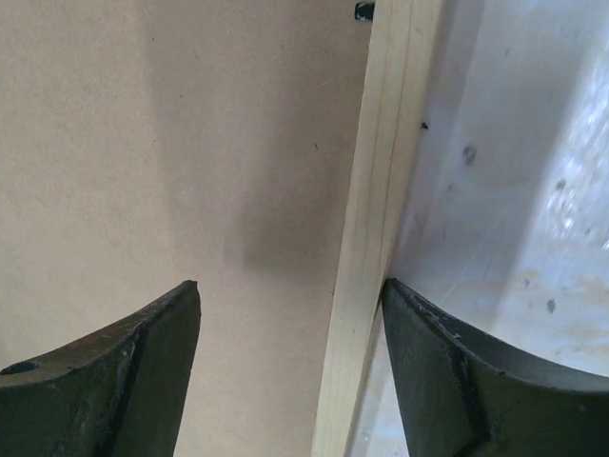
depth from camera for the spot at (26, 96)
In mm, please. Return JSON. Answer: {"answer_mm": 175}
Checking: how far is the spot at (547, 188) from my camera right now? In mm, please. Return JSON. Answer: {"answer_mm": 115}
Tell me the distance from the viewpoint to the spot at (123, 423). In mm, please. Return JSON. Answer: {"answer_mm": 82}
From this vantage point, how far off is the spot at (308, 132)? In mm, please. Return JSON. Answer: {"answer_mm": 134}
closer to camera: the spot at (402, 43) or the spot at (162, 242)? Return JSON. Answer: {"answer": "spot at (402, 43)"}
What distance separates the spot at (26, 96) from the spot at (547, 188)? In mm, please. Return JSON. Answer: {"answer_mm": 203}
